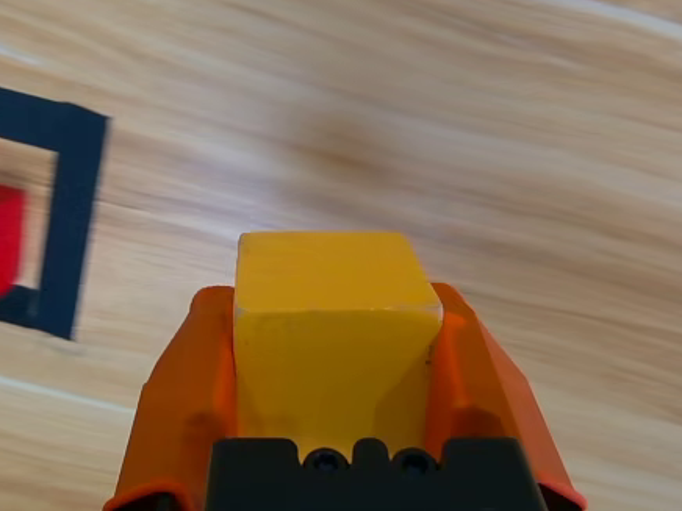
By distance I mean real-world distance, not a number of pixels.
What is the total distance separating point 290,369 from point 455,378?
0.033 m

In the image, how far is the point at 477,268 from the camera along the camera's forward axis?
263mm

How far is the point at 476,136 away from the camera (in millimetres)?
245

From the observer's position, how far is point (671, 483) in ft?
0.987

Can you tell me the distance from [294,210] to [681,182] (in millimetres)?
155

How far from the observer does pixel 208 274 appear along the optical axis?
0.853 ft

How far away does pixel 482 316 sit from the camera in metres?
0.270

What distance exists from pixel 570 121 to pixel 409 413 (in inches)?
6.30

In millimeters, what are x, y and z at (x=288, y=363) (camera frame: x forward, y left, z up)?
(123, 11, -22)

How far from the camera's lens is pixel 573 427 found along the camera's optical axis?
0.289 meters

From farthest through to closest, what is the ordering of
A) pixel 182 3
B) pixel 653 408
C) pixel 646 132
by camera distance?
pixel 653 408 > pixel 646 132 > pixel 182 3

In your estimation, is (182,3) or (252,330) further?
(182,3)

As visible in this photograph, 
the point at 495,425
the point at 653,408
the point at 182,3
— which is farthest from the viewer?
the point at 653,408

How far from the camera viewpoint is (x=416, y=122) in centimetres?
24.3

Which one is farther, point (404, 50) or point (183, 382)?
point (404, 50)

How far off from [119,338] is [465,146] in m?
0.170

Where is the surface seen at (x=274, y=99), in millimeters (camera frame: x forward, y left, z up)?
(238, 26, 61)

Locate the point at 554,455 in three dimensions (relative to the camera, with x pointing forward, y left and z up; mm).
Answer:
(98, -34, -32)

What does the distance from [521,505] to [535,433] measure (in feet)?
0.095

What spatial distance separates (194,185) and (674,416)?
0.240m

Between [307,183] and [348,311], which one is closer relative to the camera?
[348,311]

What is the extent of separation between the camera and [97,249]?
0.836ft

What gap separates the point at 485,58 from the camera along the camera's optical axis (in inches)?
9.30
